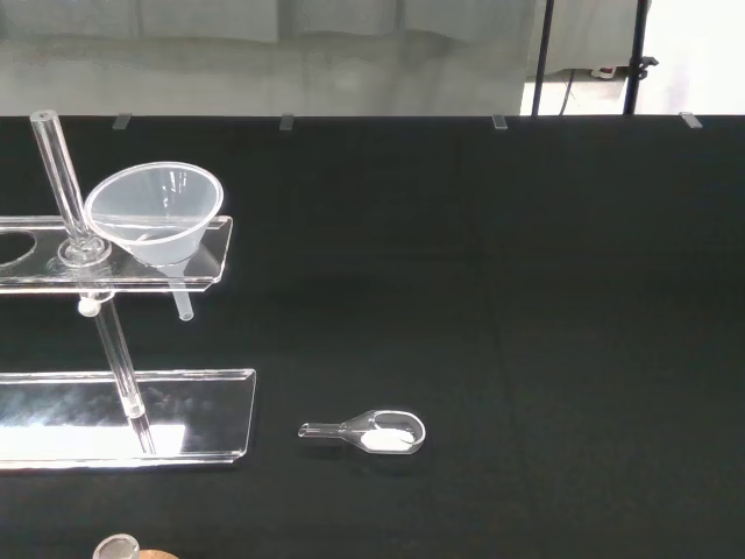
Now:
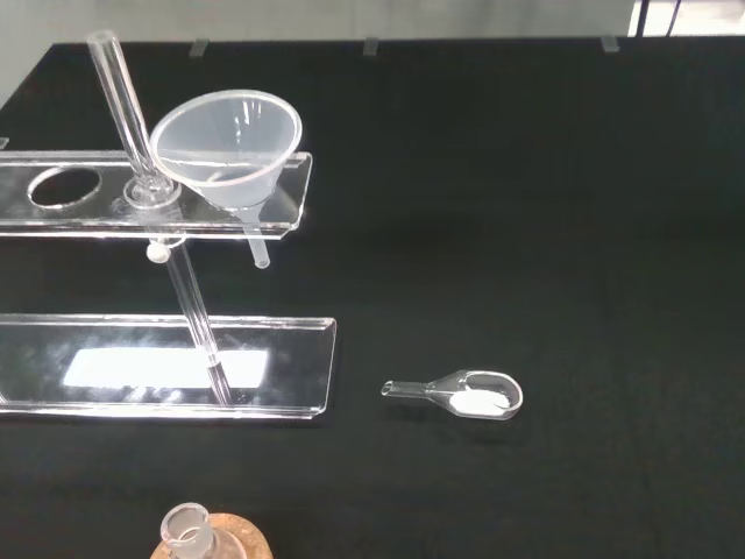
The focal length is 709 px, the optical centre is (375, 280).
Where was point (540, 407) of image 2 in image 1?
[441, 440]
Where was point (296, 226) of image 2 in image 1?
[218, 279]
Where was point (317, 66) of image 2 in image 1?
[237, 141]
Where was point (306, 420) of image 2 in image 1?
[228, 464]
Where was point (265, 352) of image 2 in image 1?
[188, 402]
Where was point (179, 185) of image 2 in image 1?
[110, 245]
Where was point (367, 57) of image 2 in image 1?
[283, 132]
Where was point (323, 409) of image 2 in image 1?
[243, 452]
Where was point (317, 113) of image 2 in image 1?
[238, 184]
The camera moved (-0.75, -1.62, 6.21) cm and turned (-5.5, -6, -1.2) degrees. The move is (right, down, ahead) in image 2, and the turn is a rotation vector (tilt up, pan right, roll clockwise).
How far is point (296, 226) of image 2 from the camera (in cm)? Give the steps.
In image 1: (218, 279)
Lens distortion: small
Corrected for the turn = (218, 279) rotated by (5.5, 6, 1.2) degrees = (295, 209)
Disparity in y = 209 - 226 = -17 px
Pixels from centre = 209 - 280 = -71 px
Depth = (focal length · move down - pixels from centre · move ahead) / disparity = (709 · (-1.62) - (-71) · 6.21) / (-17) = (-1148.58 - (-440.91)) / (-17) = -707.67 / (-17) = 41.6 cm
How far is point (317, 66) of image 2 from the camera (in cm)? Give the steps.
In image 1: (237, 141)
Lens distortion: small
Corrected for the turn = (237, 141) rotated by (5.5, 6, 1.2) degrees = (314, 69)
Disparity in x = 314 - 317 = -3 px, too small to triangulate
Depth ≈ 92.6 cm
